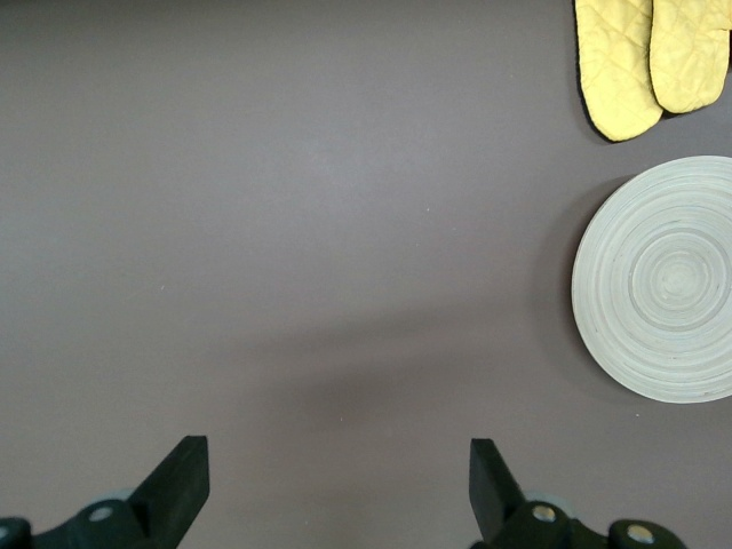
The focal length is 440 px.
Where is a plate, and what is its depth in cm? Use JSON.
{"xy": [652, 275], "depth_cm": 54.3}
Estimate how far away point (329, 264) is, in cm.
54.6
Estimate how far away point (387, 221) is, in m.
0.542
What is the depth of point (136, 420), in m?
0.564
